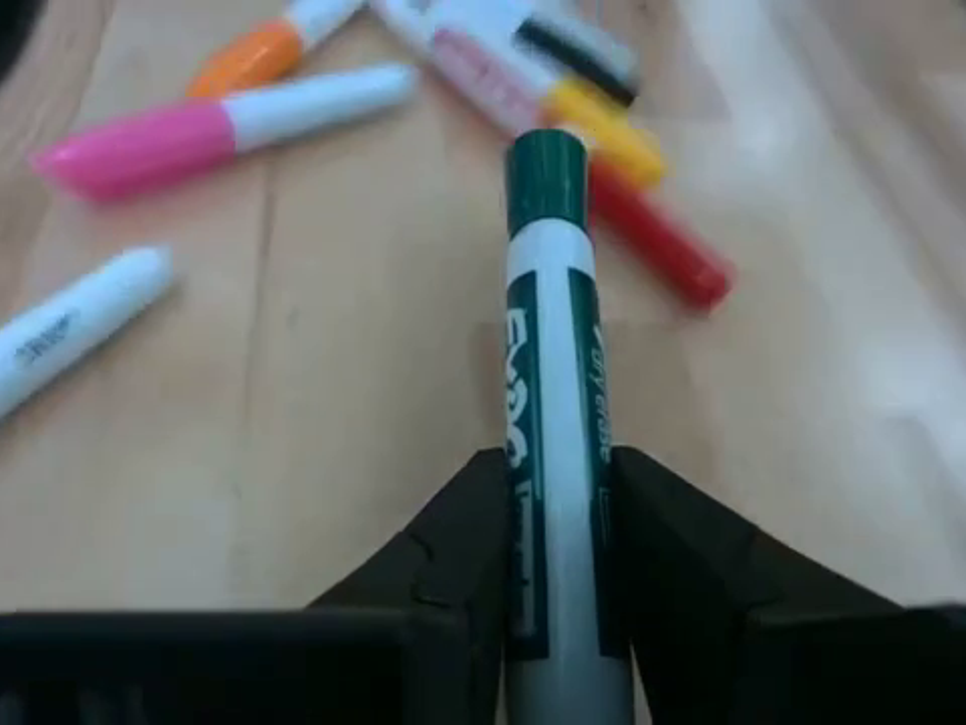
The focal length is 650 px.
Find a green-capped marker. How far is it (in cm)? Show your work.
Location: (556, 383)
Opposite edges: (505, 431), (607, 425)
Span in the image = √((607 - 505)² + (431 - 425)²) = 102 px
Physical span ≈ 1.6 cm
Depth = focal length · physical span / span in the image = 650 · 1.6 / 102 = 10.2 cm
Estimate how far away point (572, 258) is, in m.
0.12
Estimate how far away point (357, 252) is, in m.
0.14
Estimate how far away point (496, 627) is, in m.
0.07
